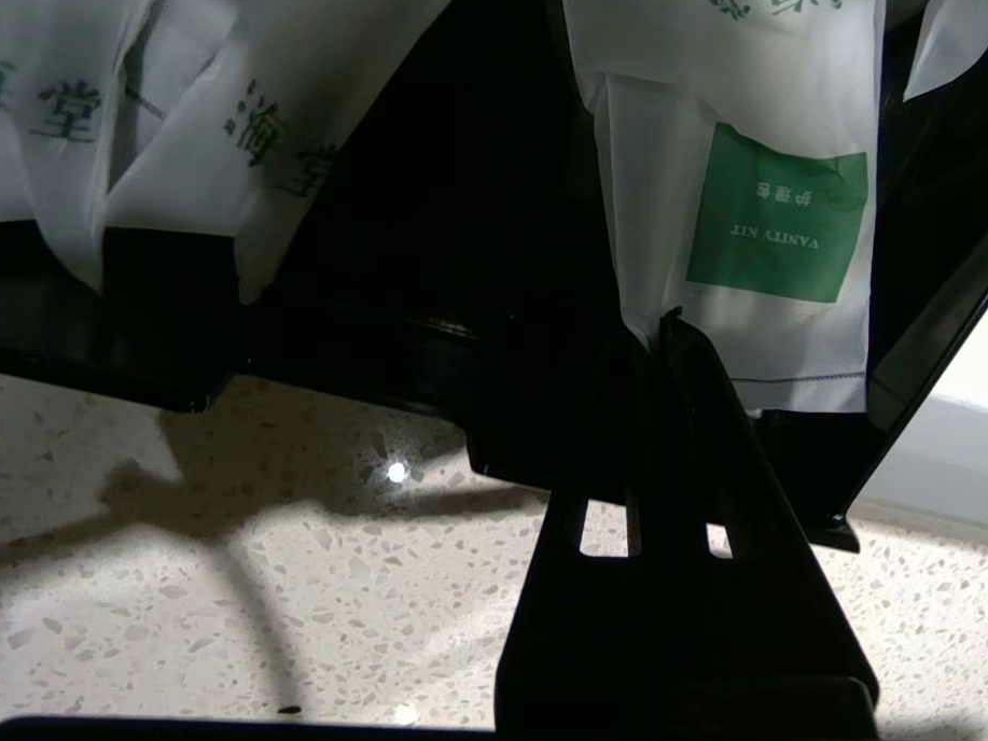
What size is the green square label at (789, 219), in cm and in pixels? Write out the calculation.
Real size: about 3.2 cm
Edges: (700, 201), (858, 233)
Apparent size = sqrt((858 - 700)^2 + (233 - 201)^2) = 161 px
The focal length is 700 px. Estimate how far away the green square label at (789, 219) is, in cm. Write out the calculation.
Distance = focal length * real size / apparent size = 700 * 3.2 / 161 = 13.9 cm
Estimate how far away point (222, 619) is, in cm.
19.2
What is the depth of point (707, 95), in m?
0.12
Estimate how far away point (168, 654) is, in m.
0.19
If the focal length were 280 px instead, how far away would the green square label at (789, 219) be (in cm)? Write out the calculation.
Distance = focal length * real size / apparent size = 280 * 3.2 / 161 = 5.6 cm
